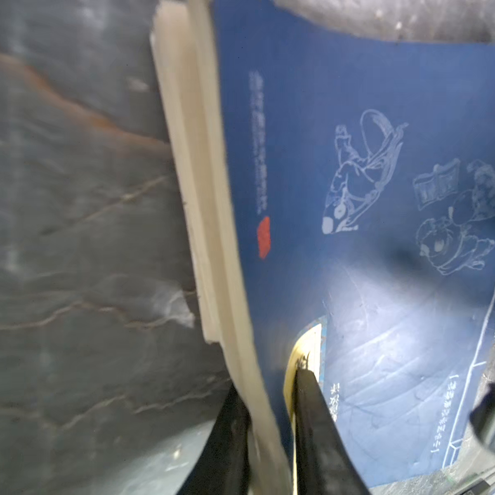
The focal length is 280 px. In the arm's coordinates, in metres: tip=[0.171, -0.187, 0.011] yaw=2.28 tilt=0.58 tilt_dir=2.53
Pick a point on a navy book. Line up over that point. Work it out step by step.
Navy book: at (388, 145)
Where the gripper would land: (273, 396)
Gap right in the image: about 0.041 m
Gap up in the image: about 0.077 m
Image right, in the arm's axes = (cos(yaw), sin(yaw)) = (cos(2.28), sin(2.28)) = (-0.651, 0.759)
Image up, in the arm's axes = (-sin(yaw), cos(yaw)) = (-0.759, -0.651)
Move = gap right * image right + gap up * image up = 0.041 * (-0.651, 0.759) + 0.077 * (-0.759, -0.651) = (-0.085, -0.019) m
Goal = tip + move = (0.171, -0.187) + (-0.085, -0.019) = (0.086, -0.206) m
Length of the move = sqrt((-0.085)^2 + (-0.019)^2) = 0.087 m
Lined up before moving (within 0.02 m)? 0.087 >= 0.02, so no
